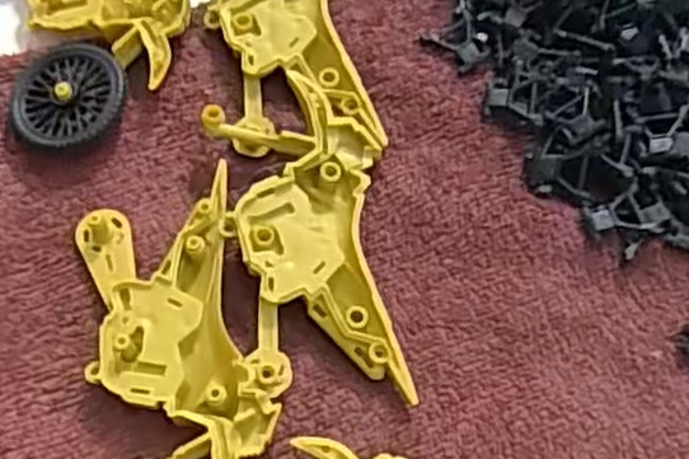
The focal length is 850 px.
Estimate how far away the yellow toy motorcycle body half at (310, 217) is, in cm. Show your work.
Edge pixels: (307, 76), (405, 400)
True size ≈ 10.3 cm
Size in the image = √((405 - 307)² + (400 - 76)²) = 338 px
Distance from the camera = focal length · true size / size in the image = 850 · 10.3 / 338 = 25.9 cm
